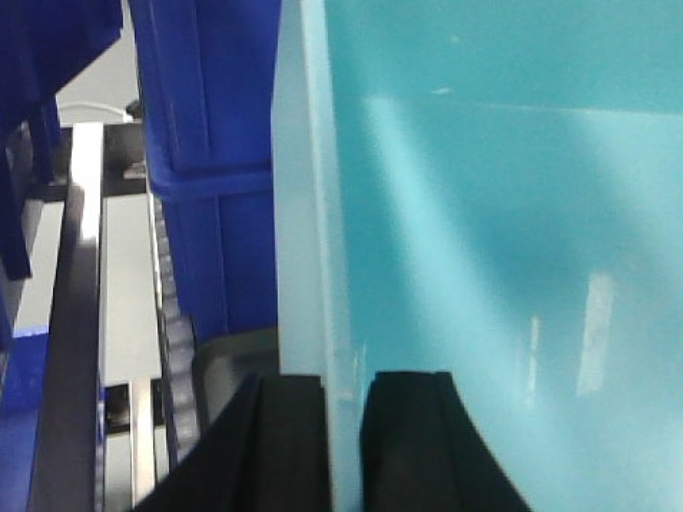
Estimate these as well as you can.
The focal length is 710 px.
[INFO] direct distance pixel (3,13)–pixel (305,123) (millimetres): 456
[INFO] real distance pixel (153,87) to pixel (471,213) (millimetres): 320
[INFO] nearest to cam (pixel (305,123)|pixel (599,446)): pixel (305,123)
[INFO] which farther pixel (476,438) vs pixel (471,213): pixel (471,213)
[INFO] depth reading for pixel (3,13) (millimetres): 514
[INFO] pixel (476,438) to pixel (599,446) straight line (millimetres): 139
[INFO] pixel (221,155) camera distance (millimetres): 521
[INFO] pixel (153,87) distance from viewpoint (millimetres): 483
